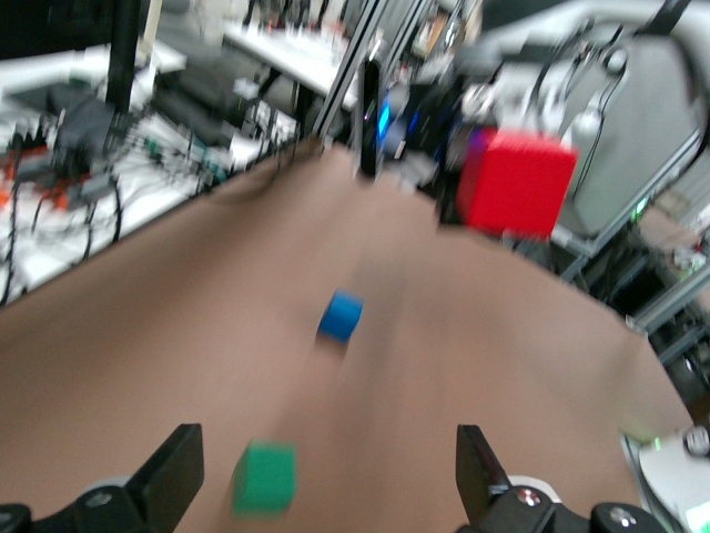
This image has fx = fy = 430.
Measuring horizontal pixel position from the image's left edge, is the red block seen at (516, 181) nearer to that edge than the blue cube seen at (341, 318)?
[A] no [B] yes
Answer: A
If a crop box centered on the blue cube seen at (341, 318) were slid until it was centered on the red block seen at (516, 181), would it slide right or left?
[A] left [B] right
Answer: B
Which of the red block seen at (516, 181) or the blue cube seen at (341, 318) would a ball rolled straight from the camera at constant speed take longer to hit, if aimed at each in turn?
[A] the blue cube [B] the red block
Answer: A
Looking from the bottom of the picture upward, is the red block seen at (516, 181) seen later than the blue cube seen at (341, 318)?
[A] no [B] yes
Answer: B
